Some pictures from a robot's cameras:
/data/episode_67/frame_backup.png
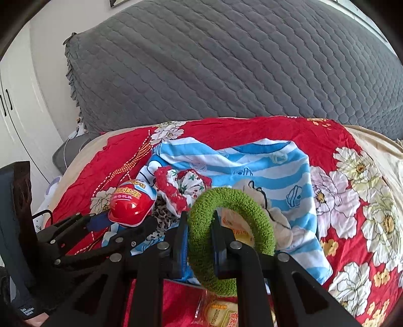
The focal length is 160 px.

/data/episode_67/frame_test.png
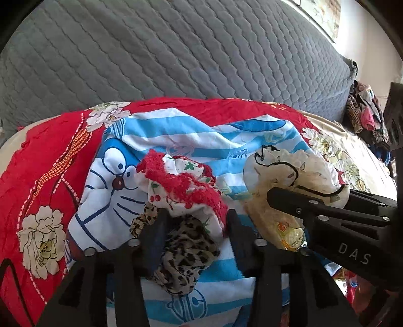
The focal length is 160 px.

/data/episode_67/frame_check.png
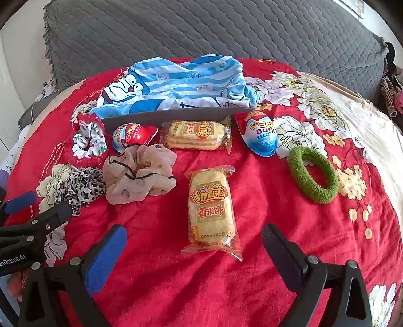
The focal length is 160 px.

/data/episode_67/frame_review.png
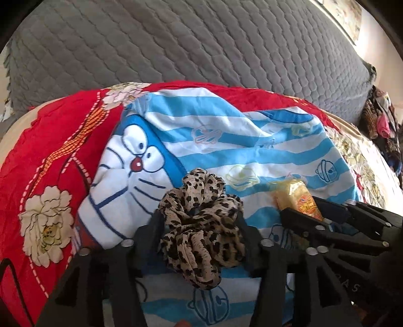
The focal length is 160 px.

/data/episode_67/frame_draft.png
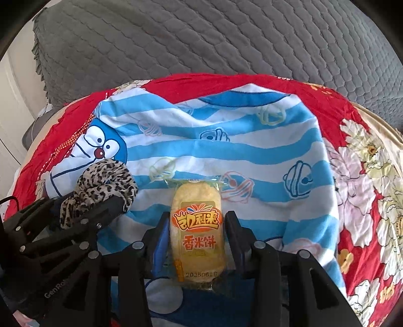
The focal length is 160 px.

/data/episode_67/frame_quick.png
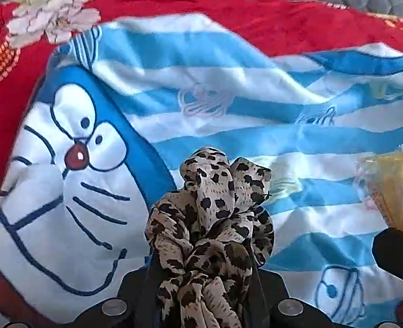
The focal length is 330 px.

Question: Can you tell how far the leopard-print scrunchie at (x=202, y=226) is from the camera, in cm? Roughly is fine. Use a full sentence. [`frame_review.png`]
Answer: The leopard-print scrunchie at (x=202, y=226) has a depth from the camera of 9 cm.

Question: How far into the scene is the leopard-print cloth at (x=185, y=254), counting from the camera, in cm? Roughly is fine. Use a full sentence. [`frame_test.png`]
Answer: Judging by eye, the leopard-print cloth at (x=185, y=254) is 9 cm from the camera.

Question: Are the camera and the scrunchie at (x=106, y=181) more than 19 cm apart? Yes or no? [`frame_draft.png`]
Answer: No

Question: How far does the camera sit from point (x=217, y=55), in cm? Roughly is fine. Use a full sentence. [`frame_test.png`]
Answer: The distance between the camera and point (x=217, y=55) comes out to 37 cm.

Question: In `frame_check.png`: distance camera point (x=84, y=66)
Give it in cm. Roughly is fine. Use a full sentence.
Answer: The estimated depth of point (x=84, y=66) from the camera is 52 cm.

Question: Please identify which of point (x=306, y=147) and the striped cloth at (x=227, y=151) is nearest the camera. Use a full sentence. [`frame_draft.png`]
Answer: The nearer to the camera, of point (x=306, y=147) and the striped cloth at (x=227, y=151), is point (x=306, y=147).

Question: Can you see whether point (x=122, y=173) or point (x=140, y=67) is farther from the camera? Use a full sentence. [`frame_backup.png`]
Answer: Of point (x=122, y=173) and point (x=140, y=67), the one farther from the camera is point (x=140, y=67).

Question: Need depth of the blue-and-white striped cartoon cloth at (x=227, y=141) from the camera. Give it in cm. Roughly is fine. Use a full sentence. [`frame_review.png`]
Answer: From the lens, the blue-and-white striped cartoon cloth at (x=227, y=141) is about 19 cm away.

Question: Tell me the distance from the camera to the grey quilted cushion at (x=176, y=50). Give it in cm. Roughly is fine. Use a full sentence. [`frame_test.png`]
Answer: From where the picture was taken, the grey quilted cushion at (x=176, y=50) is about 33 cm away.

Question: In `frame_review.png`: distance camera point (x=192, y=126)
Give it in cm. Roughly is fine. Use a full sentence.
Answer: The estimated depth of point (x=192, y=126) from the camera is 17 cm.

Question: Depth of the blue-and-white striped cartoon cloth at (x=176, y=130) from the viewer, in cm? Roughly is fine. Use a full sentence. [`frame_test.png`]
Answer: Looking through the camera, the blue-and-white striped cartoon cloth at (x=176, y=130) is about 17 cm away.

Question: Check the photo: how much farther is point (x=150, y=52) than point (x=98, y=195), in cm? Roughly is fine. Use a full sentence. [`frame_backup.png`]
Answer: The range offset of point (x=150, y=52) beyond point (x=98, y=195) is 9 cm.

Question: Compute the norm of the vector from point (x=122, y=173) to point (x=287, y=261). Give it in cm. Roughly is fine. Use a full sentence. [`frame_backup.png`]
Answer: The real-world distance between point (x=122, y=173) and point (x=287, y=261) is approximately 37 cm.

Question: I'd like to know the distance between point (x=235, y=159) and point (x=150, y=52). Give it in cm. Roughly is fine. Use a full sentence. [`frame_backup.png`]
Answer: Measured in 3D, the distance from point (x=235, y=159) to point (x=150, y=52) is 48 cm.

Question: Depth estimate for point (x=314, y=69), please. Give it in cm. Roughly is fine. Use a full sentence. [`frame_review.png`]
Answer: Point (x=314, y=69) is at a depth of 40 cm.

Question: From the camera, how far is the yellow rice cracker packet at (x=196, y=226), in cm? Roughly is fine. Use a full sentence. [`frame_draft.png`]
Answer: The depth at the yellow rice cracker packet at (x=196, y=226) is 11 cm.

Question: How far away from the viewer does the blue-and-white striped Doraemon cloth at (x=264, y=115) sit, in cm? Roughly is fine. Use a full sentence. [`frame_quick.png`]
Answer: The range from the camera to the blue-and-white striped Doraemon cloth at (x=264, y=115) is 21 cm.

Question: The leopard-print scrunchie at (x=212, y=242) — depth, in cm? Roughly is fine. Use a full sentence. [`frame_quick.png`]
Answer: The distance from the camera to the leopard-print scrunchie at (x=212, y=242) is 9 cm.

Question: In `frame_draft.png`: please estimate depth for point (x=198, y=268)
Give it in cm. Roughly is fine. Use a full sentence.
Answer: Looking through the camera, point (x=198, y=268) is about 9 cm away.

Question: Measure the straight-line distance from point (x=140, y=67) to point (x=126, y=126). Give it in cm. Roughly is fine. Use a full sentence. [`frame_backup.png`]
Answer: The vector from point (x=140, y=67) to point (x=126, y=126) has a length of 26 cm.

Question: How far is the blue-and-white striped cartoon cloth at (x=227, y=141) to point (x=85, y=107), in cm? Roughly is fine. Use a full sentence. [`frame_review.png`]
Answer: The 3D distance between the blue-and-white striped cartoon cloth at (x=227, y=141) and point (x=85, y=107) comes to 25 cm.

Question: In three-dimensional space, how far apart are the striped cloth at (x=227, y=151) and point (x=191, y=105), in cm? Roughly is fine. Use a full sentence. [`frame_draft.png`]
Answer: The straight-line distance between the striped cloth at (x=227, y=151) and point (x=191, y=105) is 7 cm.

